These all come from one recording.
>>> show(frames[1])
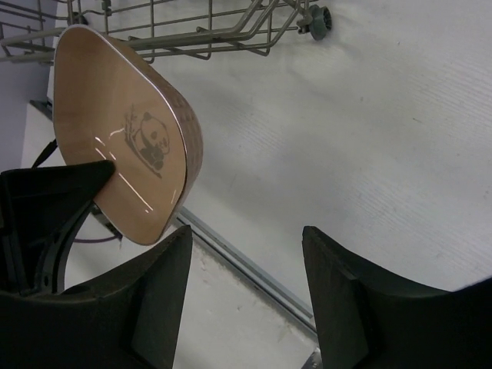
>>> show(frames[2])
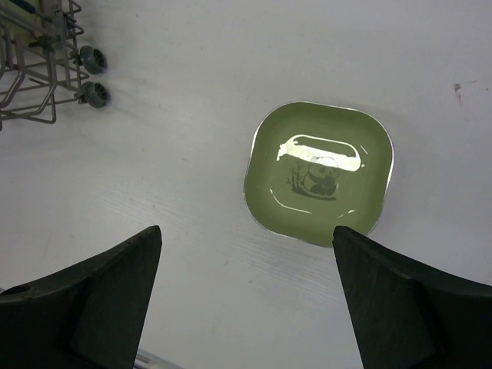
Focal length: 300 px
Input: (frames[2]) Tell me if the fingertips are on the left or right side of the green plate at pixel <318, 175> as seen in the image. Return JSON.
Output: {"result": "left"}
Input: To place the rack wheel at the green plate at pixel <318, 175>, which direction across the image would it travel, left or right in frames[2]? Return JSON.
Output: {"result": "right"}
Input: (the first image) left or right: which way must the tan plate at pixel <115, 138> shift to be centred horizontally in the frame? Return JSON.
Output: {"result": "right"}
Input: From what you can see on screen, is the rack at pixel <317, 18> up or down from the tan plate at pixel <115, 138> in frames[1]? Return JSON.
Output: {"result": "up"}
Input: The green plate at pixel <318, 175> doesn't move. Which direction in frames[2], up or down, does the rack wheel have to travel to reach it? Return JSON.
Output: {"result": "down"}
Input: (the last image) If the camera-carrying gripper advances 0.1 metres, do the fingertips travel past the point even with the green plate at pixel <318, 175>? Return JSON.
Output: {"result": false}
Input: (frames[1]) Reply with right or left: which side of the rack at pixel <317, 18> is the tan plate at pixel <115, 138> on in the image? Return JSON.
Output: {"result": "left"}
